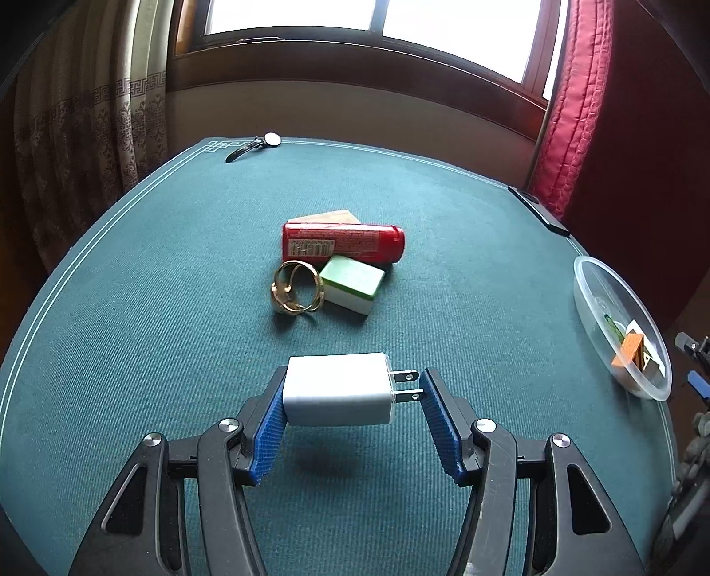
How much farther from the viewer is the table at pixel (133, 309) than the white charger at pixel (339, 390) in meters? 0.050 m
From the camera's viewpoint, is pixel (300, 507) closer in than pixel (262, 312)? Yes
How far is the green worktop at pixel (133, 332) from me, looking through this camera in meters? 0.139 m
What is the direct line distance between pixel (300, 507) and the table at pixel (133, 309) in meters? 0.171 m
Please compare pixel (209, 254) and pixel (348, 518) and say which is nearer to the camera. Pixel (348, 518)
Pixel (246, 423): less than 0.037 m from camera? No
How far would I have to move to get from the green worktop at pixel (133, 332) to the red tube at pixel (344, 242) in a straight line in meters? 0.163 m
